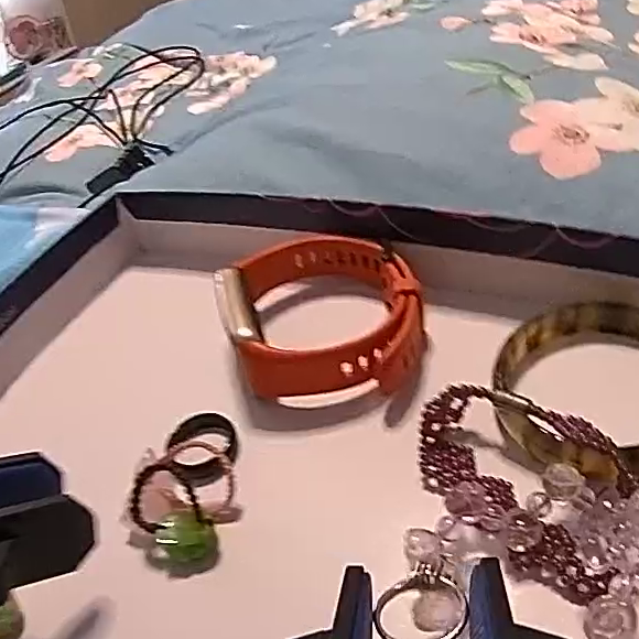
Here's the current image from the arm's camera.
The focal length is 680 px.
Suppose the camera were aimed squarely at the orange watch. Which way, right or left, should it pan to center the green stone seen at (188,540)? left
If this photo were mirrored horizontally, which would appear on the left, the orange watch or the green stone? the orange watch
